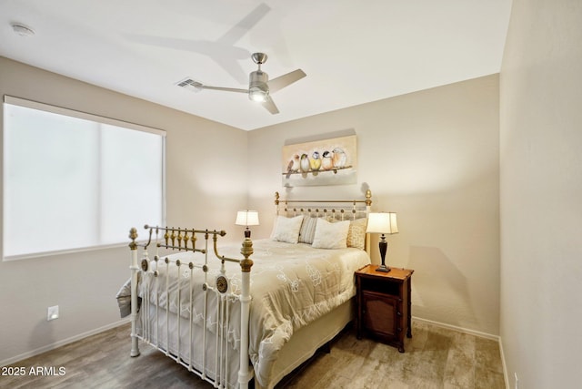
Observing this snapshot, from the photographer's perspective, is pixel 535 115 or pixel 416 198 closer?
pixel 535 115

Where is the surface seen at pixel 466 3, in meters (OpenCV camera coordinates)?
(1.20, -1.31, 1.87)

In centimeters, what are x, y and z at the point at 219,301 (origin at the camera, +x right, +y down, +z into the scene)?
(-49, 74, 188)

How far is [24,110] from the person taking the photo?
2605 mm

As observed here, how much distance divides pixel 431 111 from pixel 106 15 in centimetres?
325

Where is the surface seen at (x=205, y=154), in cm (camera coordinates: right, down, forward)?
(-136, -64, 435)

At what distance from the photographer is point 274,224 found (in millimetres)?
4469

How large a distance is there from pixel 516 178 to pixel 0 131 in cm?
416

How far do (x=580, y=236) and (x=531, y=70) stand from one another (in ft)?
3.23

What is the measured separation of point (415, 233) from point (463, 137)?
121cm

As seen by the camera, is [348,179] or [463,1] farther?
[348,179]

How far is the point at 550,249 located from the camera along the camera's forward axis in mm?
1014

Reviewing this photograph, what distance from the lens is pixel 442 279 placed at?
3.09m

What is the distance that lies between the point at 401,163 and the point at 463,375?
7.24 ft

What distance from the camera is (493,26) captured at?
83.4 inches

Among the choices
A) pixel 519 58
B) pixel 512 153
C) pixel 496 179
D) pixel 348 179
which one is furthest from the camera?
pixel 348 179

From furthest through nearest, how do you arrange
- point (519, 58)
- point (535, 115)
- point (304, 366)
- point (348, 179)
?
point (348, 179), point (304, 366), point (519, 58), point (535, 115)

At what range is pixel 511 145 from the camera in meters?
1.97

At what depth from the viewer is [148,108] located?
3590 mm

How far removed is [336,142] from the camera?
154 inches

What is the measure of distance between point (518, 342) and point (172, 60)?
3.42 meters

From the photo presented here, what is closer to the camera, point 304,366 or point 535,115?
point 535,115

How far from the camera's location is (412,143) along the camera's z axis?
3.33m
